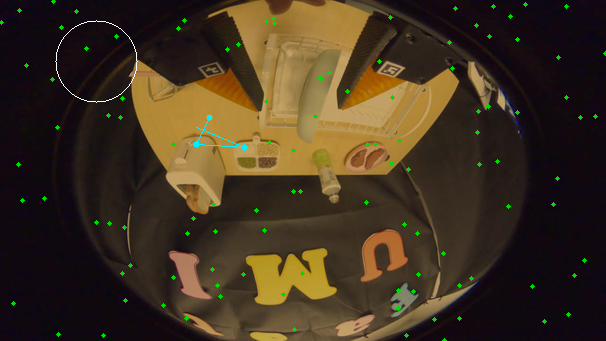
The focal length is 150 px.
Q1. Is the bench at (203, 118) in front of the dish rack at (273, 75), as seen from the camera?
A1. no

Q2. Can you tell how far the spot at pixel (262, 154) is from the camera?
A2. 0.525 m

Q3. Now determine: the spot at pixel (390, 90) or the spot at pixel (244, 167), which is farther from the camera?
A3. the spot at pixel (244, 167)

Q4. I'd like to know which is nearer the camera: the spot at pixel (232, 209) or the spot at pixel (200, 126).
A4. the spot at pixel (200, 126)

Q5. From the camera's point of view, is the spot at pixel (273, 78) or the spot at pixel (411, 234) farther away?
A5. the spot at pixel (411, 234)

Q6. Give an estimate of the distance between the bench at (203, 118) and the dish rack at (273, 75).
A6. 0.241 m

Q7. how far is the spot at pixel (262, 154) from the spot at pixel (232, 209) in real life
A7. 0.317 m

